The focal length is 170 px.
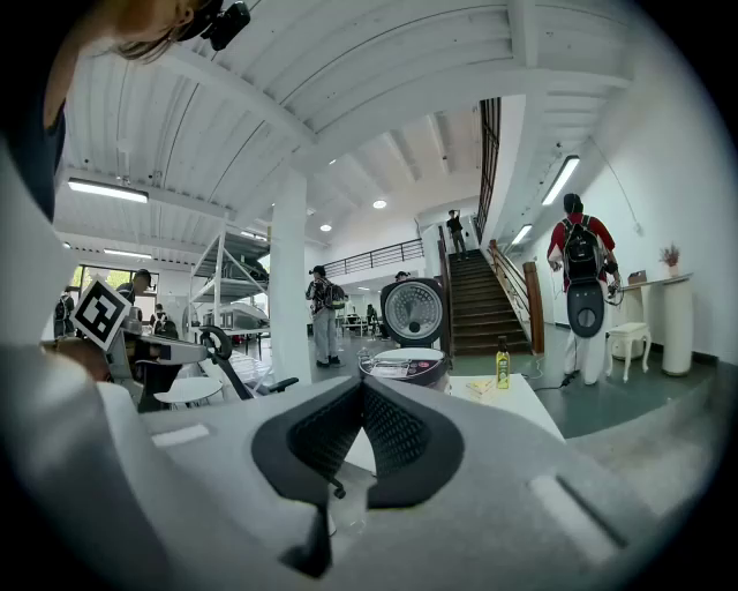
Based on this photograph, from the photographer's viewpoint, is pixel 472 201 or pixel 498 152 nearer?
pixel 498 152

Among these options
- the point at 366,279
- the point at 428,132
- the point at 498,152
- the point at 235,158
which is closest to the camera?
the point at 235,158

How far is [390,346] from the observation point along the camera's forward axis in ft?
12.15

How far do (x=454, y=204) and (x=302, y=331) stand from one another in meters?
6.41

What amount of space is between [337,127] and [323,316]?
7.952 feet

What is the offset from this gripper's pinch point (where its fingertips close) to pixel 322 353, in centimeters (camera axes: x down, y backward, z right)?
(102.0, -264.6, -70.1)

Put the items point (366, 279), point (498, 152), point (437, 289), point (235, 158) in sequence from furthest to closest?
point (366, 279) > point (498, 152) > point (235, 158) > point (437, 289)

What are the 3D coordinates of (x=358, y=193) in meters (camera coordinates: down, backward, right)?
(-3.535, -5.939, -0.251)

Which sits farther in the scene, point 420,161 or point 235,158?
point 420,161

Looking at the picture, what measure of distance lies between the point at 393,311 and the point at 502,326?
9.524ft

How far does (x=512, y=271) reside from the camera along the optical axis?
2.73 metres

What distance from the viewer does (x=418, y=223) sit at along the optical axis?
610.4cm

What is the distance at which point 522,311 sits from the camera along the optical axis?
232.7 cm

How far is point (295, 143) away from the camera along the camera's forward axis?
143.8 centimetres

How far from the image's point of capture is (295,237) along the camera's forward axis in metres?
1.52

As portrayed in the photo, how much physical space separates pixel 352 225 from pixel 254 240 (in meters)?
6.37

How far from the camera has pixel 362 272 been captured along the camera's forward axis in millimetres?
7191

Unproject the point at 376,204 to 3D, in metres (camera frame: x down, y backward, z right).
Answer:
(-3.152, -6.118, 0.434)

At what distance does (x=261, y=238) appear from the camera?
1.43m

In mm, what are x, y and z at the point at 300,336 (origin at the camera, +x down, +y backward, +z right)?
(407, -1421, -555)

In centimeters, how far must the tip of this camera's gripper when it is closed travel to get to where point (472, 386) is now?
62.0

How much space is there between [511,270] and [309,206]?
651.3cm

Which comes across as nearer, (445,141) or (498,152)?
(498,152)

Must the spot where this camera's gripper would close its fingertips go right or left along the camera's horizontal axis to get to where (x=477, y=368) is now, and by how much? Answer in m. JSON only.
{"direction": "right", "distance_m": 1.414}

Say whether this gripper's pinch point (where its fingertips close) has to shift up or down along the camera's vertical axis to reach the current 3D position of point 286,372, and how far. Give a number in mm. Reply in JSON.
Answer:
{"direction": "down", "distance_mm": 626}

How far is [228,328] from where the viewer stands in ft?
3.99

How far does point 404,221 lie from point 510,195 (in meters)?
4.45
